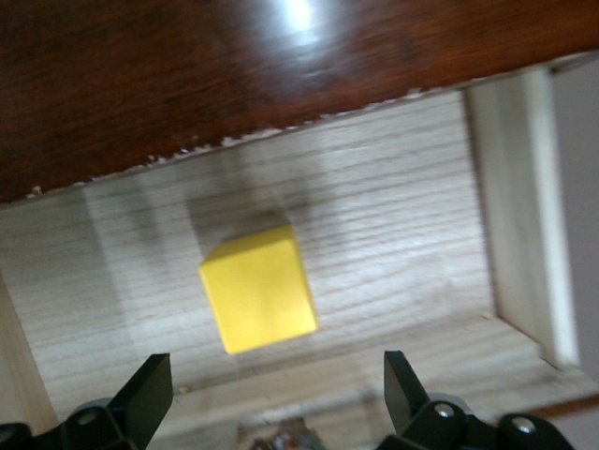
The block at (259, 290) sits 0.032 m from the gripper's fingertips.
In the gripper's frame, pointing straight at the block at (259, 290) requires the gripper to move up.
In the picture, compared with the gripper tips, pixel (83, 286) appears higher.
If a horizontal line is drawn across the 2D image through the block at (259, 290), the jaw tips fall below it.
